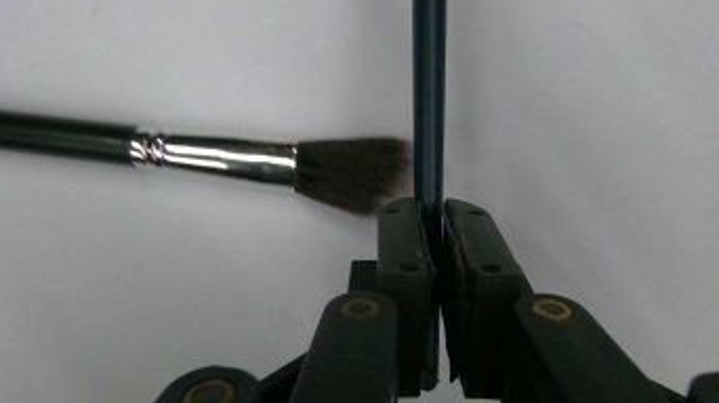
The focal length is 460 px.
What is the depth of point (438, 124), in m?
0.091
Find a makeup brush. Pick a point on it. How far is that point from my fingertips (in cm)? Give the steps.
Where the fingertips would meet: pixel (426, 246), depth ≈ 11.2 cm
Makeup brush: pixel (345, 173), depth ≈ 12.4 cm
Forward = object depth - fingertip depth = 12.4 - 11.2 = 1.2 cm
Right of the fingertips ≈ -2.1 cm
Down from the fingertips ≈ -1.9 cm
Straight-line distance = √(forward² + right² + down²) = √(1.2² + (-2.1)² + (-1.9)²) = 3.1 cm
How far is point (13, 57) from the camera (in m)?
0.135
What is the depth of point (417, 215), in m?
0.094
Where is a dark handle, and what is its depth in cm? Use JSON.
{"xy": [38, 133], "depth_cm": 12.8}
